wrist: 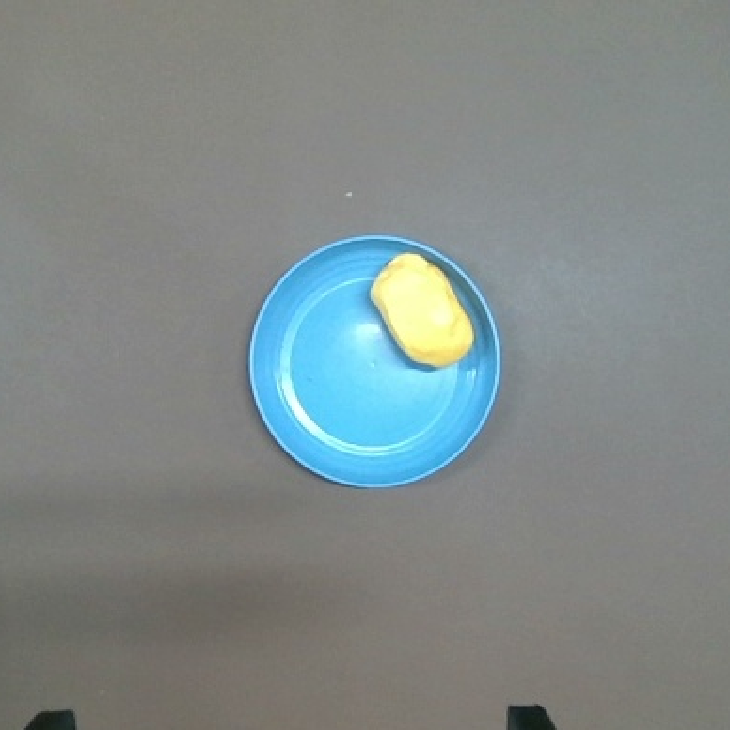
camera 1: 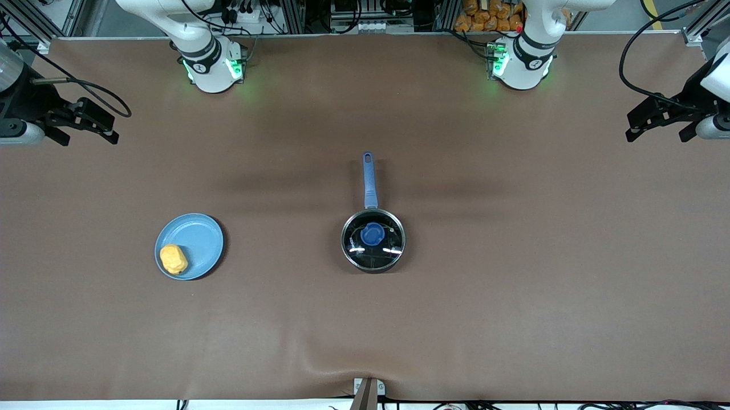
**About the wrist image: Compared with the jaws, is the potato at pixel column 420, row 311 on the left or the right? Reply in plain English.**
Right, no doubt.

